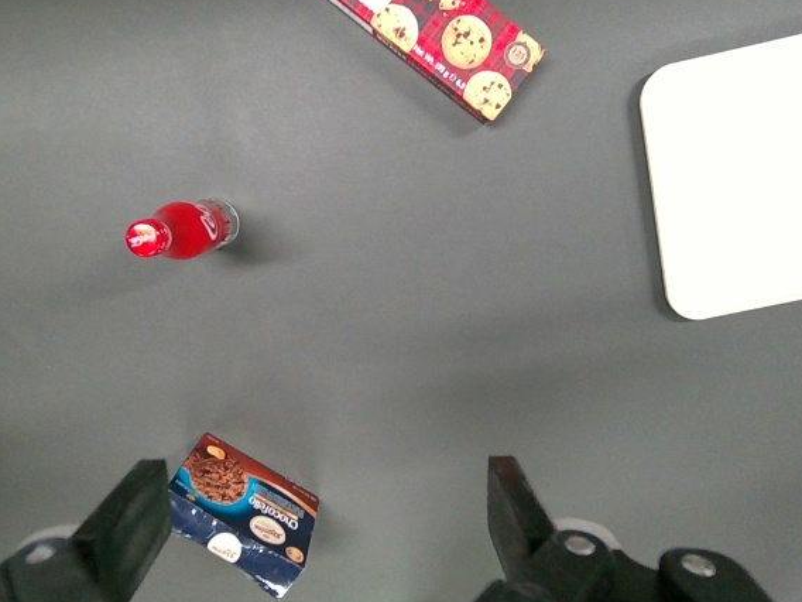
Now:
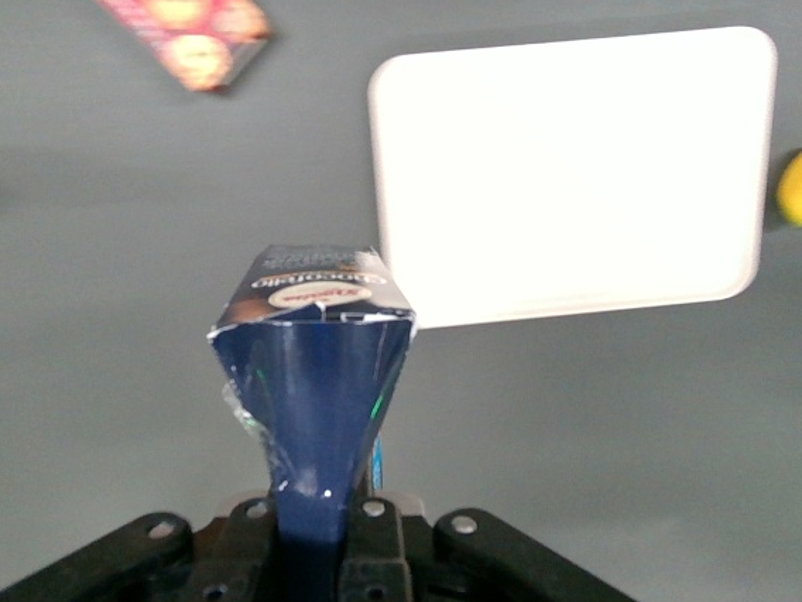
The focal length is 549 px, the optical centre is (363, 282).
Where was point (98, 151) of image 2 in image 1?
[401, 177]
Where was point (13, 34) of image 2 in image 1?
[334, 91]
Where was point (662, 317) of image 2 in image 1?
out of view
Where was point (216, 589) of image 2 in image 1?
on the gripper
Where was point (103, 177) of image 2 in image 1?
[405, 198]
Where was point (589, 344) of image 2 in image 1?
out of view
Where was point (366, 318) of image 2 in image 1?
out of view
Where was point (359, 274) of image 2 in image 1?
out of view
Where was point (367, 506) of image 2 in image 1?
on the gripper
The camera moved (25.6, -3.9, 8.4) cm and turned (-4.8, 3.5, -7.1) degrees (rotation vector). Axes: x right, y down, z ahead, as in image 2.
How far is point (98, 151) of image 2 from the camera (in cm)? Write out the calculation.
Same point in image 1: (401, 177)
Lens distortion: small
With the camera's turn undone = (401, 177) rotated by (4.8, -3.5, 7.1) degrees = (384, 133)
Parallax in x = 384 - 98 = 286 px
Pixels from centre = 384 - 363 = 21 px
Depth = (focal length * move right - pixels from centre * move ahead) / parallax = (549 * 25.6 - 21 * 8.4) / 286 = (14054.4 - 176.4) / 286 = 13878 / 286 = 48.5 cm
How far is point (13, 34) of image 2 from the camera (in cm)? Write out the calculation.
Same point in image 1: (334, 91)
Lens distortion: small
With the camera's turn undone = (334, 91) rotated by (4.8, -3.5, 7.1) degrees = (326, 33)
Parallax in x = 326 - 13 = 313 px
Pixels from centre = 326 - 363 = -37 px
Depth = (focal length * move right - pixels from centre * move ahead) / parallax = (549 * 25.6 - (-37) * 8.4) / 313 = (14054.4 - (-310.8)) / 313 = 14365.2 / 313 = 45.9 cm
